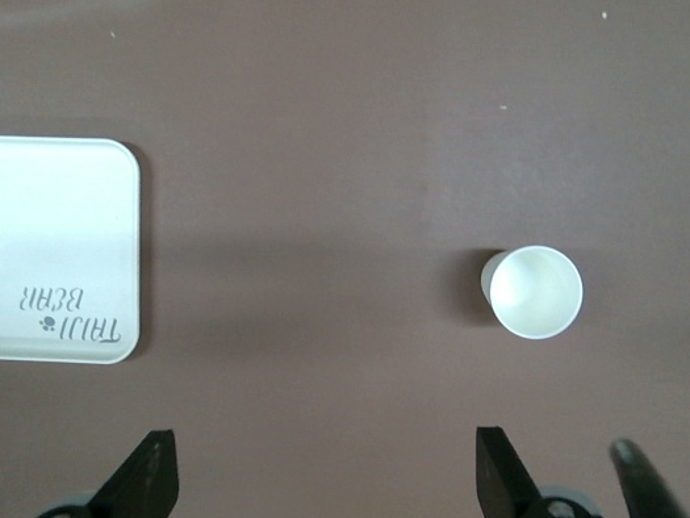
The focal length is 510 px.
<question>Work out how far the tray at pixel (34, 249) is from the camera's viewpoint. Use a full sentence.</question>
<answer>The photo places the tray at pixel (34, 249) at a depth of 0.514 m.</answer>
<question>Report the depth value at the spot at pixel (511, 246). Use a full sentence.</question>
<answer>Relative to the camera, the spot at pixel (511, 246) sits at a depth of 0.491 m.</answer>
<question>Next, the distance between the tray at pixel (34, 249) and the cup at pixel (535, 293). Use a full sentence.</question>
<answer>A straight line from the tray at pixel (34, 249) to the cup at pixel (535, 293) would be 0.496 m long.</answer>
